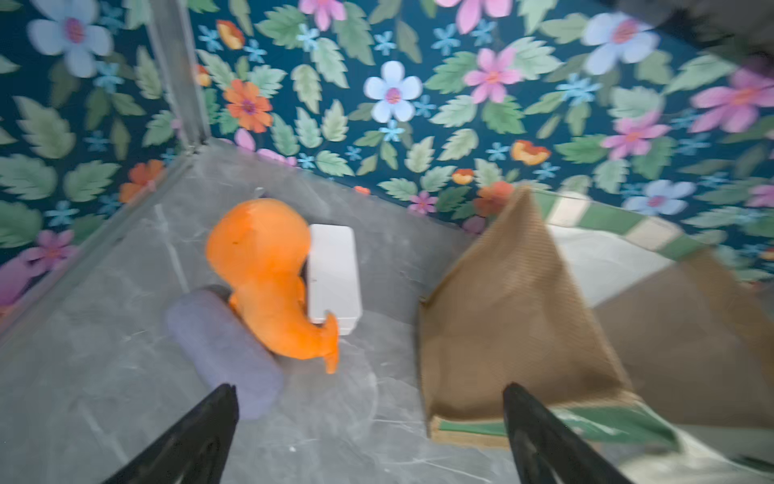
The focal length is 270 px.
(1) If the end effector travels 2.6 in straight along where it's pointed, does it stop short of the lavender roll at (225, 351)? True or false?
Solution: true
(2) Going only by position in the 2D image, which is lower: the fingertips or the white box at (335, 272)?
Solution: the fingertips
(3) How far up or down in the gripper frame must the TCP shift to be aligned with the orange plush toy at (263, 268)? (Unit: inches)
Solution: 3 in down
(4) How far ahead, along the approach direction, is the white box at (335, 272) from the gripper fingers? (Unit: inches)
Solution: around 10 in
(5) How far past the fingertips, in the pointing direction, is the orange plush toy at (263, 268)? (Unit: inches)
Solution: around 8 in
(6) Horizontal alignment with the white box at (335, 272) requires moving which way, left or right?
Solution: left
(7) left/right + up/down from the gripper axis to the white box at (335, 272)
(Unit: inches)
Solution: 2 in to the left / 4 in down
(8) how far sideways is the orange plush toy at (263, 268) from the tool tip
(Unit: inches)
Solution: 5 in to the left
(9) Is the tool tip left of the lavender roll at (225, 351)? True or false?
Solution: false
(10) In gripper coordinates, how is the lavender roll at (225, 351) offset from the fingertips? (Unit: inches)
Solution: 6 in to the left / 5 in down / 6 in forward
